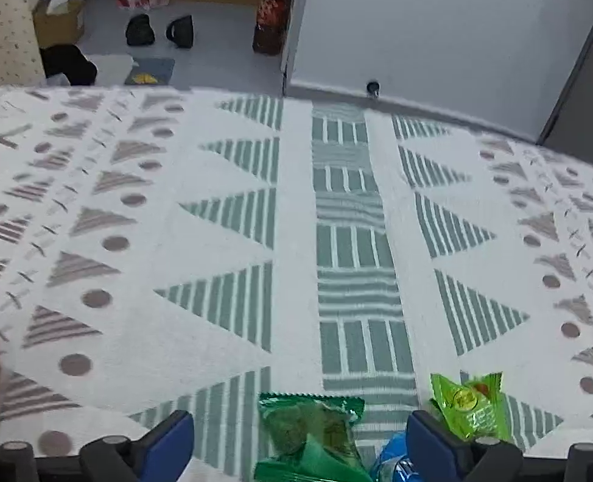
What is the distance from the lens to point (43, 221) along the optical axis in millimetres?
303

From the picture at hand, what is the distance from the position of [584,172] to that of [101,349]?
548 mm

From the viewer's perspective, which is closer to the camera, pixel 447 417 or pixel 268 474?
pixel 268 474

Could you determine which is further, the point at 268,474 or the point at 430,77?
the point at 430,77

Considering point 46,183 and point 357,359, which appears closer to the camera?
point 357,359

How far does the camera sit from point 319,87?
4.678 ft

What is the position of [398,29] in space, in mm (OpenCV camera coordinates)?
(307, -664, 1274)

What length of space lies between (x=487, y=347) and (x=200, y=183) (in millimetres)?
244

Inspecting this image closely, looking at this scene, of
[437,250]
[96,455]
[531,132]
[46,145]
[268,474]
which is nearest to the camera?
[96,455]

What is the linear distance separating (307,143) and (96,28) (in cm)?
195.9

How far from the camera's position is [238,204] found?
1.114ft

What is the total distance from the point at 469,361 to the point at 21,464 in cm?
25.4

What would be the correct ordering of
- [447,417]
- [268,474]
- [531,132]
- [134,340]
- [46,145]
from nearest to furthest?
[268,474], [447,417], [134,340], [46,145], [531,132]

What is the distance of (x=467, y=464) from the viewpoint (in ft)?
0.30

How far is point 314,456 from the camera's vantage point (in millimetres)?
177

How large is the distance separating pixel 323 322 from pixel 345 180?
152 millimetres

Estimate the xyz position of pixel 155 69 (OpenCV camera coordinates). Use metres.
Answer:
(-0.510, -0.644, 1.530)

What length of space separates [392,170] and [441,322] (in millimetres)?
170

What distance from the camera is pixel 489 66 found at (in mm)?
1326

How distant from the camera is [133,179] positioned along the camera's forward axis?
34.2cm

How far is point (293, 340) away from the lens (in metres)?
0.26

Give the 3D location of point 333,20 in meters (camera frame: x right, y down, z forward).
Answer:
(0.108, -0.677, 1.265)

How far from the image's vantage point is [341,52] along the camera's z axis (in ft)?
4.40
